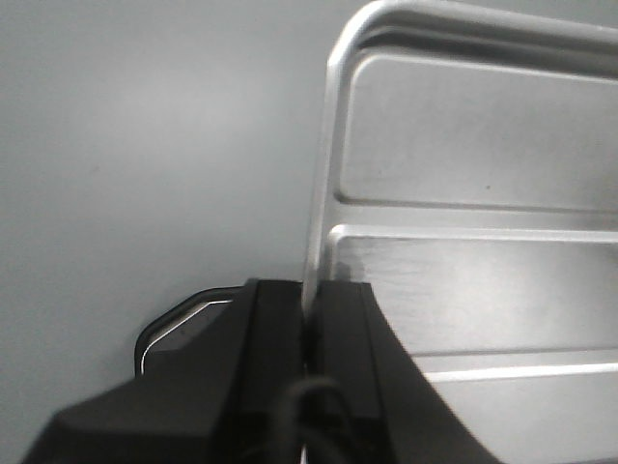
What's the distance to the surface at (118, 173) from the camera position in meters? 0.94 m
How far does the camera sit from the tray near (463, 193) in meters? 0.16 m
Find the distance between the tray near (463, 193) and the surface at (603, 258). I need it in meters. 0.07 m
